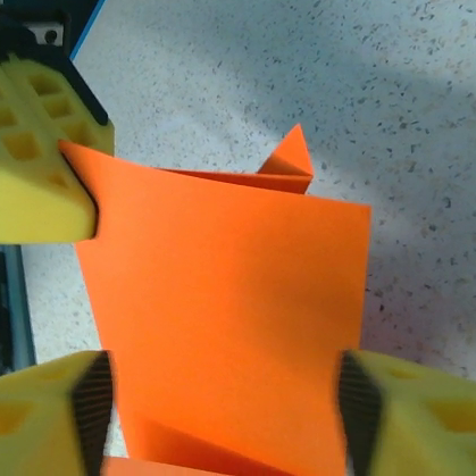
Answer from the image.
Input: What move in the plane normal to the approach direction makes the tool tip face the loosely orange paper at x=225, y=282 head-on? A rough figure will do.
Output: 0 mm right and 6 mm up
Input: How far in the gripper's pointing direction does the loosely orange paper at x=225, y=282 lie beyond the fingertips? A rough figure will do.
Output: 25 mm
